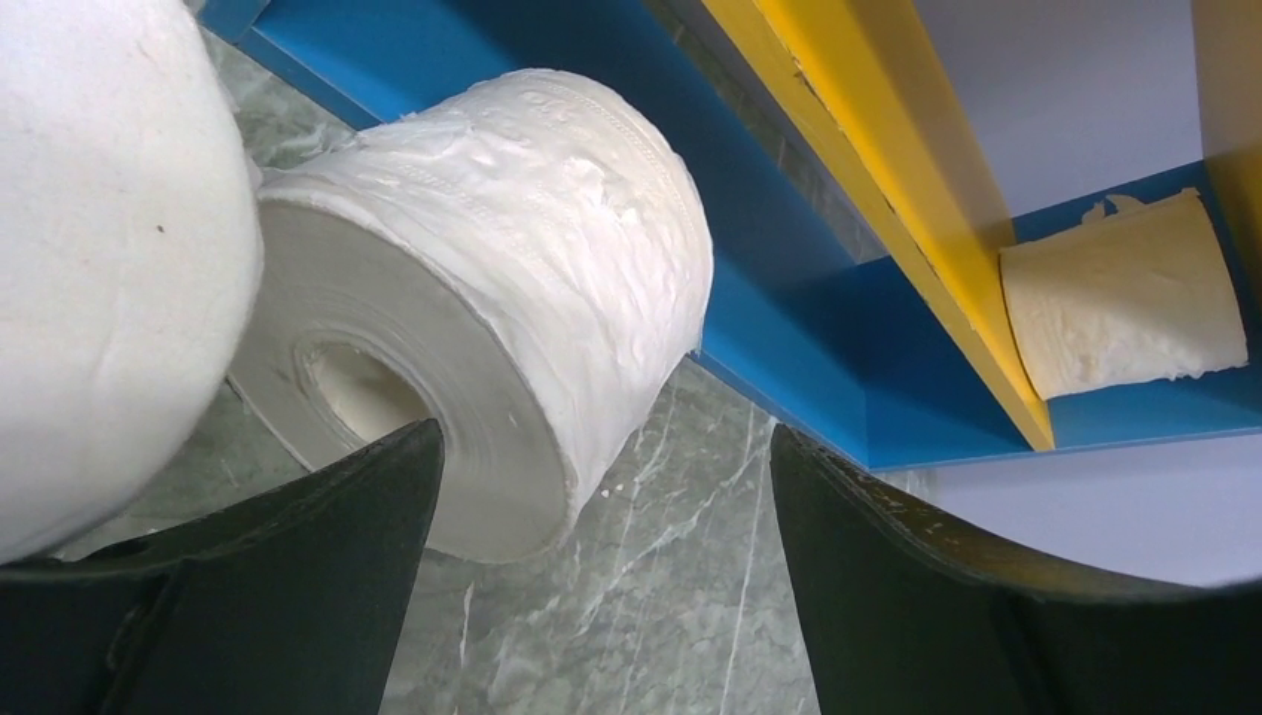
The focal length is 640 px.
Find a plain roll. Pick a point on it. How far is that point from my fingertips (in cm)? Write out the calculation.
Where the fingertips would meet: at (603, 437), depth: about 14.9 cm
Plain roll: at (1119, 294), depth: about 36.3 cm
Ahead = object depth - fingertip depth = 36.3 - 14.9 = 21.4 cm
Right of the fingertips: about 28.6 cm
Down from the fingertips: about -5.6 cm
Distance = sqrt(ahead^2 + right^2 + down^2) = sqrt(21.4^2 + 28.6^2 + (-5.6)^2) = 36.2 cm
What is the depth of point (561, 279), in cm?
14.0
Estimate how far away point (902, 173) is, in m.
0.267
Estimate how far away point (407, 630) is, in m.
0.209
